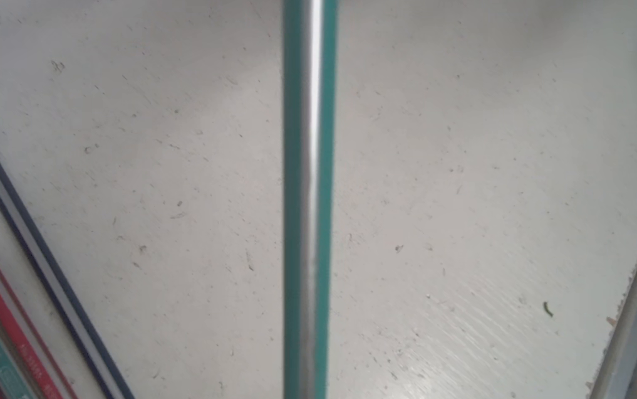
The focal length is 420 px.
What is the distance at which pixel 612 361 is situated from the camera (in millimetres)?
188

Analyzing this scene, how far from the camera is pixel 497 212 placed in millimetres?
207

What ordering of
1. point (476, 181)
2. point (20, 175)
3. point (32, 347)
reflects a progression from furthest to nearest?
point (476, 181) → point (20, 175) → point (32, 347)

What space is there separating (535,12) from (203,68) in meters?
0.21

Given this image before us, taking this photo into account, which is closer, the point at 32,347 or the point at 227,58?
the point at 32,347

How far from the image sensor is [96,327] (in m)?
0.13

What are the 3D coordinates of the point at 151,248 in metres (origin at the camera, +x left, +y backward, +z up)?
(0.061, -0.147, -0.017)

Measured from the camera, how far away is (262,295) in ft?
0.50

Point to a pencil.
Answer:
(306, 195)

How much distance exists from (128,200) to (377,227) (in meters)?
0.10

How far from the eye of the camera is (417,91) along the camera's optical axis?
227mm

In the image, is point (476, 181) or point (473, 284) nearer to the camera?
point (473, 284)

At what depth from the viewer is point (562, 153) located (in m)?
0.24

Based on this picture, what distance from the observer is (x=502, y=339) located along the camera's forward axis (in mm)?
176

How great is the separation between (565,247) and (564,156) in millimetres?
52

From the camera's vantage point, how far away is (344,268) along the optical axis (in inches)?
6.62

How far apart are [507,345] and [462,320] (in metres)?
0.02

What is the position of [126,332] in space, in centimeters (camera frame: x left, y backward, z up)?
(6.4, -13.1, -4.2)
